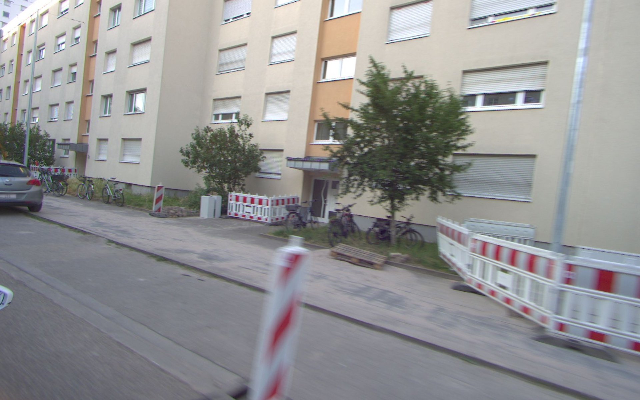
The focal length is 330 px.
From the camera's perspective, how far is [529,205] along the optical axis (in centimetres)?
1006

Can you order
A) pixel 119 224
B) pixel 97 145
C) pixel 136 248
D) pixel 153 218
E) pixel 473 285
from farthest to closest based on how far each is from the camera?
1. pixel 97 145
2. pixel 153 218
3. pixel 119 224
4. pixel 136 248
5. pixel 473 285

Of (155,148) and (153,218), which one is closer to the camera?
(153,218)

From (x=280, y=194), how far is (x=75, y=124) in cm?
1897

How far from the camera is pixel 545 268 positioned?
14.5 ft

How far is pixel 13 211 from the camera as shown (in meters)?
10.3

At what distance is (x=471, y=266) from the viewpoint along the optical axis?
632 cm

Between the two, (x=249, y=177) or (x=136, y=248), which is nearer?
(x=136, y=248)

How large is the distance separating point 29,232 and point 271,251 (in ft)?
18.0

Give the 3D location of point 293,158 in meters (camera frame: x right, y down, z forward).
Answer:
(-1.19, -2.03, 13.85)

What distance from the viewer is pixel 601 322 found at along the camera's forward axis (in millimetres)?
5653

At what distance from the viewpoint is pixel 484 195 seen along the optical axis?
35.8 feet

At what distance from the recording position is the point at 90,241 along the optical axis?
7.26 metres

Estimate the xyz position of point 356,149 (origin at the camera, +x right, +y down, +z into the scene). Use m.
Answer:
(1.02, -1.67, 9.65)

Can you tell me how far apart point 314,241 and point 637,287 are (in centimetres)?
691

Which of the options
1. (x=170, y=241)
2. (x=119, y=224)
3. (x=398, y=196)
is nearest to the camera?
(x=170, y=241)

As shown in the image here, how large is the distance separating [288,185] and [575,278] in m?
12.6

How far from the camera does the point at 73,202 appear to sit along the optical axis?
13.7m

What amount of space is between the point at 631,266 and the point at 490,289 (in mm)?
2315

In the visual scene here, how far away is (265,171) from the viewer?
1669cm

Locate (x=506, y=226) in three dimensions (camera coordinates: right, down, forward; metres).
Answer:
(5.54, 0.50, 9.83)

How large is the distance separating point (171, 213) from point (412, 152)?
9.30 m

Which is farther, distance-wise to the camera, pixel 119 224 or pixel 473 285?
pixel 119 224
